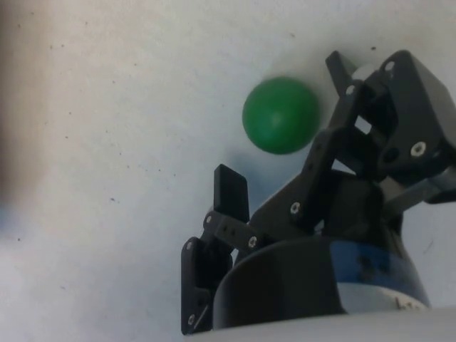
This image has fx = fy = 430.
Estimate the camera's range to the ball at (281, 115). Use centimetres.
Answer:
23 cm
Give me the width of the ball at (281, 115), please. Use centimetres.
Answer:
4 cm
